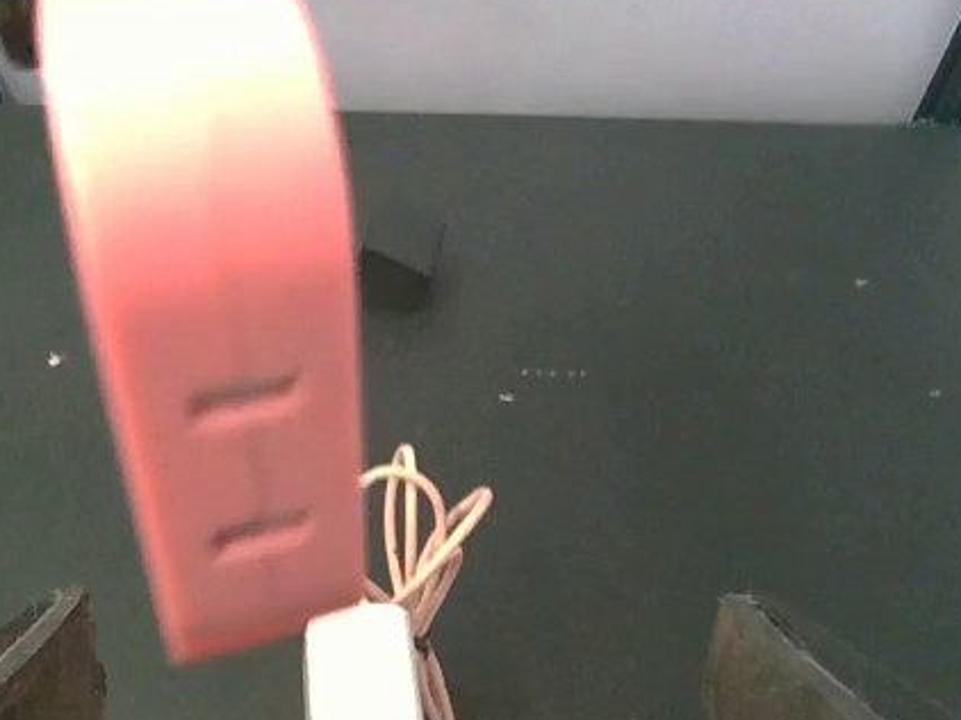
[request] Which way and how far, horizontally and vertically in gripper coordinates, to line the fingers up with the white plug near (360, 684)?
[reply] Left: 0.9cm / down: 9.4cm
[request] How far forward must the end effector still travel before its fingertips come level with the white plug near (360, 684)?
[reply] Around 8.1cm
